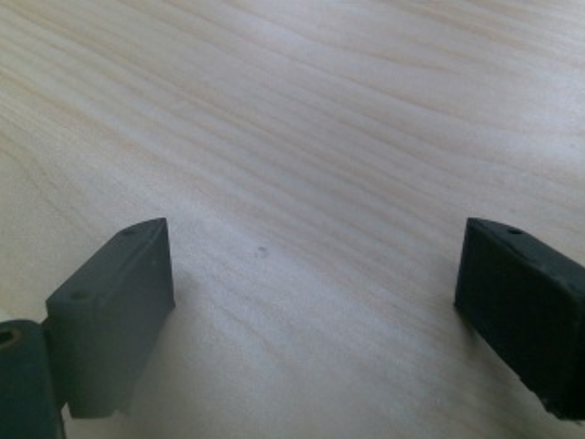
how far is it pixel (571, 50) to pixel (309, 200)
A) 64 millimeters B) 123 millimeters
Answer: B)
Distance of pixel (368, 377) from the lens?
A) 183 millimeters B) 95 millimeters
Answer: B)
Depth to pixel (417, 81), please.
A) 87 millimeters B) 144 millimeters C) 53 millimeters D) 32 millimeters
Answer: B)
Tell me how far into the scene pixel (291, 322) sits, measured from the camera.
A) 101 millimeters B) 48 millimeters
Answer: A)
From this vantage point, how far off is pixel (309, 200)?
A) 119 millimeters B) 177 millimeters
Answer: A)
